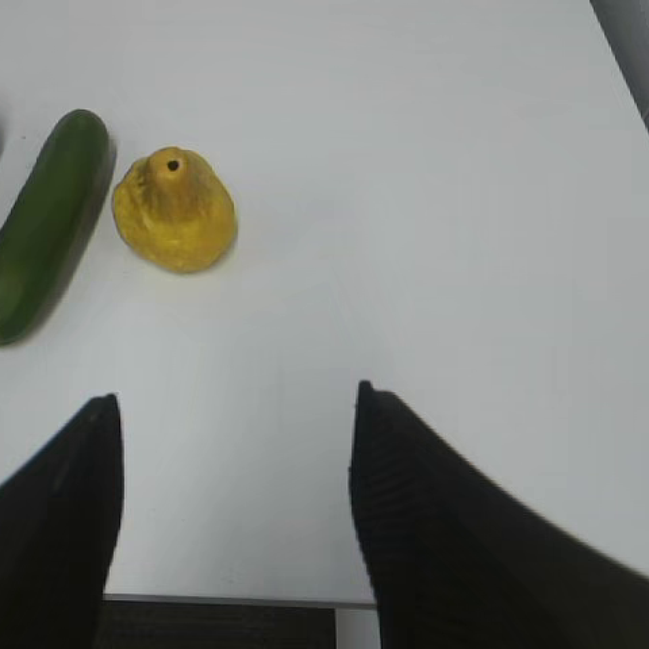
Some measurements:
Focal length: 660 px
I need the width of the lumpy yellow pear. Measure in centimeters.
Looks like 6.5 centimetres.

Give me the range from the camera to the lumpy yellow pear. Measure in centimeters.
Its depth is about 36.2 centimetres.

